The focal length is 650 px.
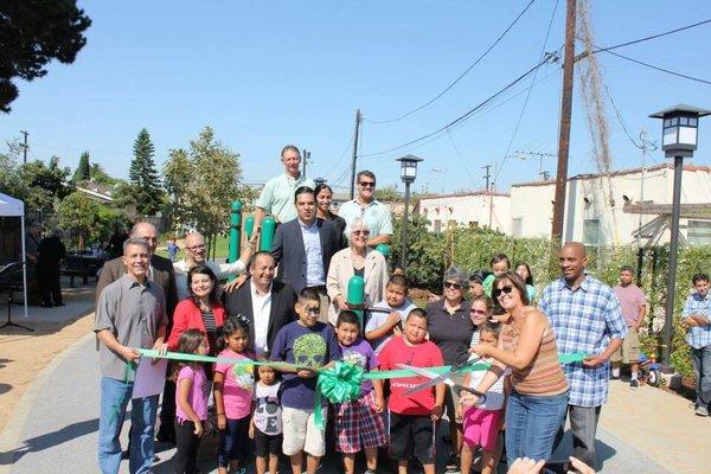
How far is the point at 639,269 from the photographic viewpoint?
10961 mm

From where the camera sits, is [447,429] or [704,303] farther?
[704,303]

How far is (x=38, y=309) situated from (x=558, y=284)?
46.3 feet

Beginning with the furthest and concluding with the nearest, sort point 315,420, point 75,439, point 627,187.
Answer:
point 627,187, point 75,439, point 315,420

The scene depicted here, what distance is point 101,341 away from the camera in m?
4.67

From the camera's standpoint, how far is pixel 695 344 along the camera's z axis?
8.45 m

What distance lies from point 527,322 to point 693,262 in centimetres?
732

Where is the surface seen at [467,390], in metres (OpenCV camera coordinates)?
(0.81, 1.11, 4.76)

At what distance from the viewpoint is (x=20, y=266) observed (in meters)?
14.1

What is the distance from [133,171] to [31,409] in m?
72.3

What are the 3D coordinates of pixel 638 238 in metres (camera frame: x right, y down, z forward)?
(6.38, 0.04, 14.77)

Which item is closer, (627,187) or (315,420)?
(315,420)

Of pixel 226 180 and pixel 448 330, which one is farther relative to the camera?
pixel 226 180

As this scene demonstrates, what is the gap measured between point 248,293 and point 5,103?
15.5 m

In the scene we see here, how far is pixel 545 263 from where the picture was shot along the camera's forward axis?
47.8 feet

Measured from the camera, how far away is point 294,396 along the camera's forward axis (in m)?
5.08

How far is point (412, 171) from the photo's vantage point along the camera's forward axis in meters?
18.2

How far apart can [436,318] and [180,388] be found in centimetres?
232

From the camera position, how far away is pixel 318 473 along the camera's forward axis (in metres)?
5.56

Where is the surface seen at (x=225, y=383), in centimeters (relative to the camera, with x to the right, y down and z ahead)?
(-102, 115, 512)

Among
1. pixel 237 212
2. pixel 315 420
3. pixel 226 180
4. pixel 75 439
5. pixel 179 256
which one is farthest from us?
pixel 179 256

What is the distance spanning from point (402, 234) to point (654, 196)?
8037 mm

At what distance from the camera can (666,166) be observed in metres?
15.3
